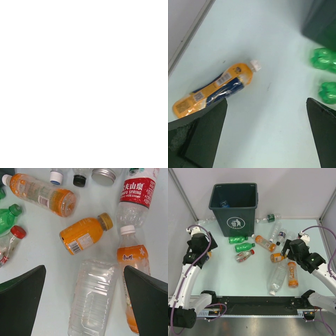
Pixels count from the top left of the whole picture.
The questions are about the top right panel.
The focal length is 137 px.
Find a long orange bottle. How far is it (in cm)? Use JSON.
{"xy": [207, 93], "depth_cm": 29.7}
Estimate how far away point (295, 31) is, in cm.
41.4
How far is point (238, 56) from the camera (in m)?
0.380
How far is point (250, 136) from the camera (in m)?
0.354
